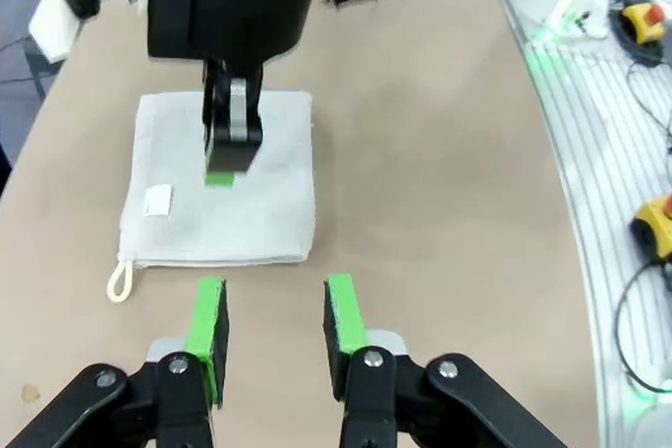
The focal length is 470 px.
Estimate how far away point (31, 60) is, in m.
1.343
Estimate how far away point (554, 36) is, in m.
0.753
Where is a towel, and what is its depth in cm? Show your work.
Location: (180, 222)
Endpoints: (127, 196), (313, 196)
Span in pixels = 313 - 127 = 186 px
True span ~ 18.1 cm
Distance from the camera = focal length * true span / span in pixels = 470 * 18.1 / 186 = 45.7 cm
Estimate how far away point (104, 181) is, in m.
0.457
